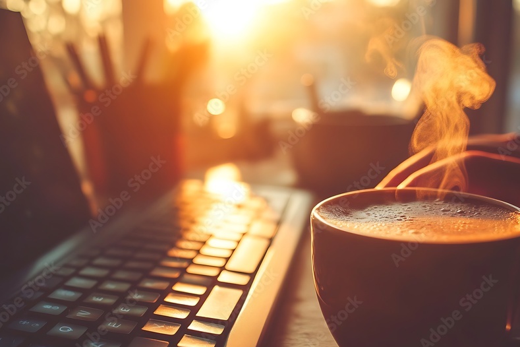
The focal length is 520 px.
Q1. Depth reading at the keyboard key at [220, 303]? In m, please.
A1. 0.235 m

